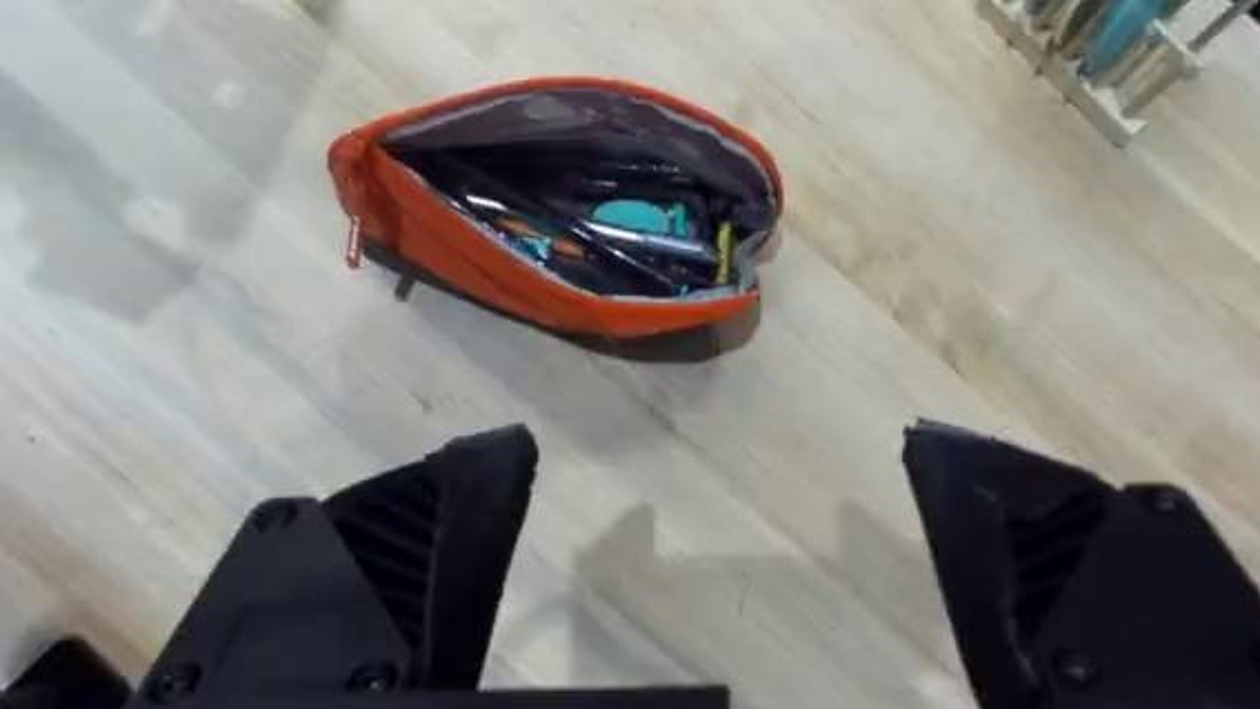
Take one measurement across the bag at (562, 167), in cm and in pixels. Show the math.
Real size ≈ 12.4 cm
Opposite edges: (519, 321), (588, 79)
Size in pixels = √((588 - 519)² + (321 - 79)²) = 252 px
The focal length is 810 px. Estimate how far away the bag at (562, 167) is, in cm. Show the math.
Depth = focal length · real size / size in pixels = 810 · 12.4 / 252 = 39.9 cm
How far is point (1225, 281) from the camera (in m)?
0.497
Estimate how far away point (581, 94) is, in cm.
37.2
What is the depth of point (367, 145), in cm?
36.3
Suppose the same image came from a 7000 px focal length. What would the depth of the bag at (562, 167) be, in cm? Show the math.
Depth = focal length · real size / size in pixels = 7000 · 12.4 / 252 = 344.4 cm
